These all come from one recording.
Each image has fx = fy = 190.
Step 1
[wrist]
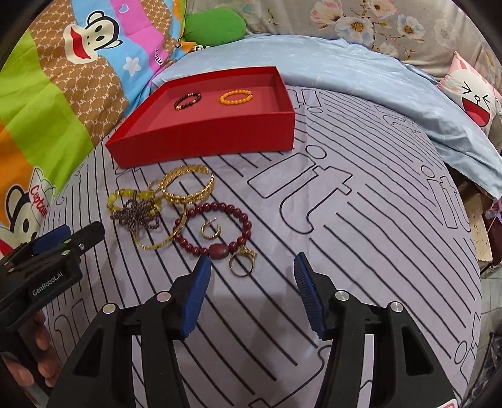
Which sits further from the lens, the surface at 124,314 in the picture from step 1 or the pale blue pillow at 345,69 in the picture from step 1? the pale blue pillow at 345,69 in the picture from step 1
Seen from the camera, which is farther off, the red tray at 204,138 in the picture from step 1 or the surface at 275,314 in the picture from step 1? the red tray at 204,138 in the picture from step 1
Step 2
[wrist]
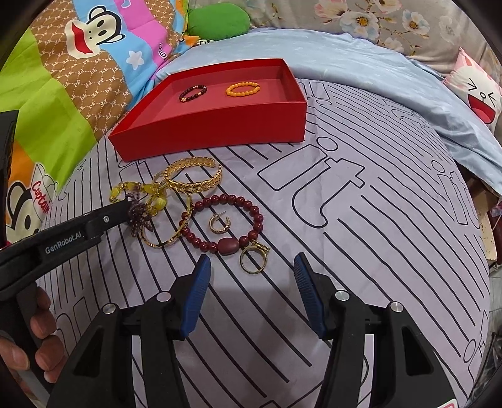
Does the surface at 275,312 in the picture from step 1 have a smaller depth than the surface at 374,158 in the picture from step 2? yes
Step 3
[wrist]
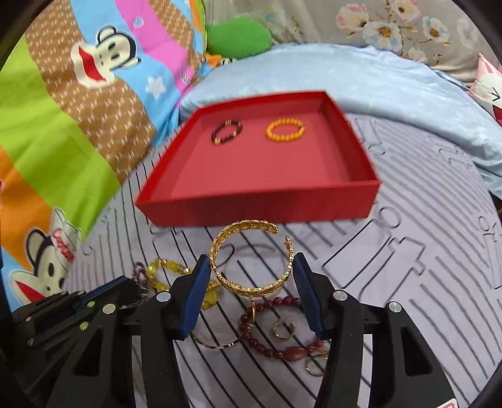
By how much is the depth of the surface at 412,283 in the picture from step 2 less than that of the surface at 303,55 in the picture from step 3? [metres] 0.479m
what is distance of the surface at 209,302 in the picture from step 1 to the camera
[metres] roughly 0.132m
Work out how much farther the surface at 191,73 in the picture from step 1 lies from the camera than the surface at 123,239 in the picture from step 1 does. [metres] roughly 0.215m
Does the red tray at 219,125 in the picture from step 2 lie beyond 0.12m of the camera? yes
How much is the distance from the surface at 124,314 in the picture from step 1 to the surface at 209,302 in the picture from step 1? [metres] roughly 0.074m
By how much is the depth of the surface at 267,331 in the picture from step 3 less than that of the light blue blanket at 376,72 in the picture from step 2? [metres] 0.175m
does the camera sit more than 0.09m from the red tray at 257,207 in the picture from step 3 yes
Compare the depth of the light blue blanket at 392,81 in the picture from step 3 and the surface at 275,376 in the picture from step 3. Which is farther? the light blue blanket at 392,81 in the picture from step 3
